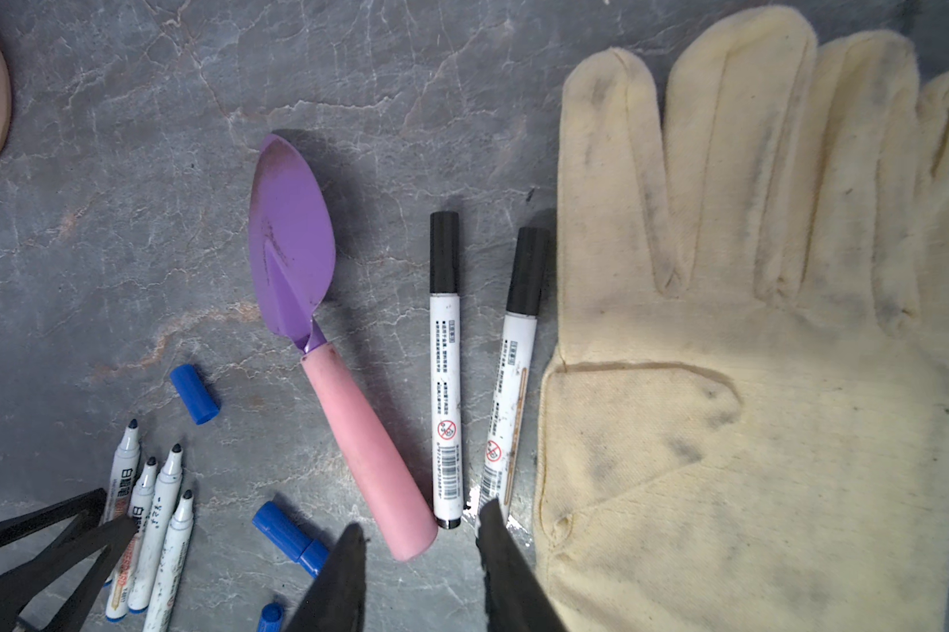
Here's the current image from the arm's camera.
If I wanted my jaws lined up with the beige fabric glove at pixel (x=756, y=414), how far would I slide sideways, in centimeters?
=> Looks like 12.3cm to the right.
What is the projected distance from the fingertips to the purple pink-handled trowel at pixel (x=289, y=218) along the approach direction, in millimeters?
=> Approximately 119mm.
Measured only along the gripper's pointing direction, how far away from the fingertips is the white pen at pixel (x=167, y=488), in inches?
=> The white pen at pixel (x=167, y=488): 4.4in.
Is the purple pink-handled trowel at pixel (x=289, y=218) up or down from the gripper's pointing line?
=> It's up in the gripper's frame.
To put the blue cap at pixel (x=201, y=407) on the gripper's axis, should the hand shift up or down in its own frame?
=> In the tool frame, pointing straight at the blue cap at pixel (x=201, y=407) requires the gripper to move down.
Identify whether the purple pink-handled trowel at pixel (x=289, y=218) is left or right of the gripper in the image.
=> Looks like left.
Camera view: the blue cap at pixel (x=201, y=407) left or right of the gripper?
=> Looks like left.
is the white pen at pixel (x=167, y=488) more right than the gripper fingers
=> no
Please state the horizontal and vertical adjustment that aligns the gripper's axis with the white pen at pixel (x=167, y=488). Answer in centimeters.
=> Move the gripper 16.0cm to the left and 10.8cm down.
